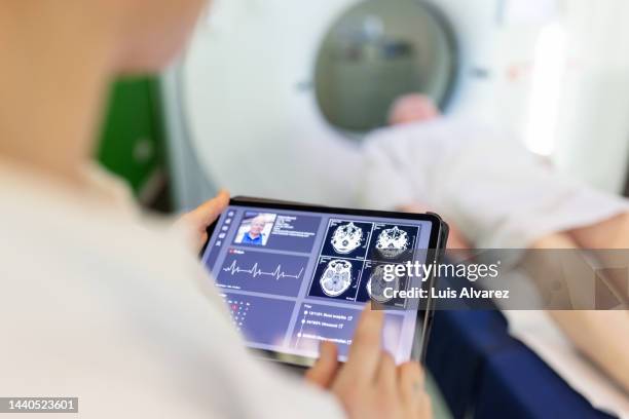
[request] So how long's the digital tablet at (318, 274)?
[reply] About 240 mm
